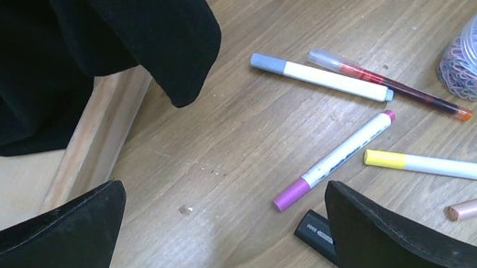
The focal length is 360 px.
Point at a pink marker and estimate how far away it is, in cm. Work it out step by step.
Pixel: (382, 121)
Edge pixels: (276, 207), (393, 112)
Span in pixels = √((393 − 276)² + (207 − 112)²) = 151 px
True span ≈ 12.2 cm
Depth = focal length × true span ÷ span in pixels = 360 × 12.2 ÷ 151 = 29.1 cm
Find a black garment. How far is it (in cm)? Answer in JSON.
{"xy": [54, 5], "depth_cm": 17.8}
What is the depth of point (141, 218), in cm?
29.9
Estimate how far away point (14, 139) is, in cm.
27.9
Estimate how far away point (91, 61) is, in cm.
21.4
